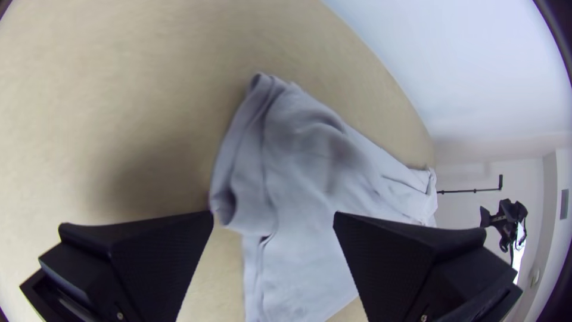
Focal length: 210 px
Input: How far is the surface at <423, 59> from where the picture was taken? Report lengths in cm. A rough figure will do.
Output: 32
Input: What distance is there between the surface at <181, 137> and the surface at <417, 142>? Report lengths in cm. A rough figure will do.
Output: 56
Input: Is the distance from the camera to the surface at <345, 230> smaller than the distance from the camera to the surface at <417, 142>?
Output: yep
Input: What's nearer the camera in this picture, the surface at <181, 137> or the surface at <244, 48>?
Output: surface at <181, 137>
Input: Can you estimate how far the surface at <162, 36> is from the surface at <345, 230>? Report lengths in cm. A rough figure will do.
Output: 15
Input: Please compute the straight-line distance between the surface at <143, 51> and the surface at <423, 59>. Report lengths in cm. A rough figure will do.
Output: 50
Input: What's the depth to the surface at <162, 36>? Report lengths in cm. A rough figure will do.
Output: 9
